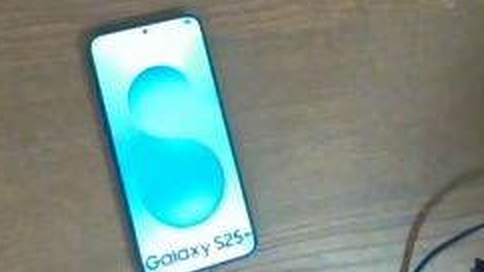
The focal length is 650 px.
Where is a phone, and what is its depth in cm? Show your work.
Pixel: (151, 59)
Edges: (143, 24), (202, 269)
Span in pixels = sqrt((202 - 143)^2 + (269 - 24)^2) = 252 px
True span: about 15.7 cm
Depth = focal length * true span / span in pixels = 650 * 15.7 / 252 = 40.5 cm
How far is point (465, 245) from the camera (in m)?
0.451
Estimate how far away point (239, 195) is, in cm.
41.4
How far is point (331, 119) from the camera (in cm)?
44.3
